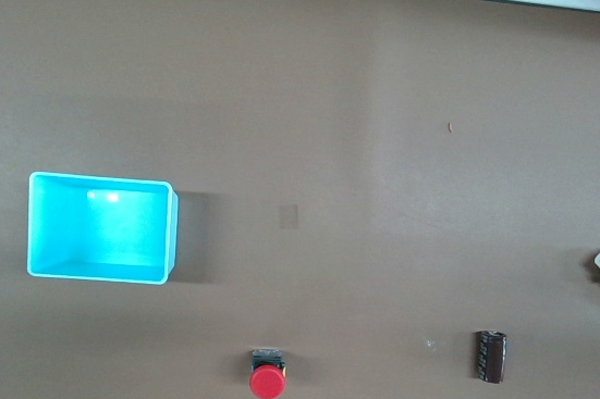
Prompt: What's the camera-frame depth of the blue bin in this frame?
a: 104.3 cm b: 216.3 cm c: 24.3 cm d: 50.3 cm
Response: d

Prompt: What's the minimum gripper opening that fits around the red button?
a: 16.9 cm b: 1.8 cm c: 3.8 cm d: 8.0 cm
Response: c

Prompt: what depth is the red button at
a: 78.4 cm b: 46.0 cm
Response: b

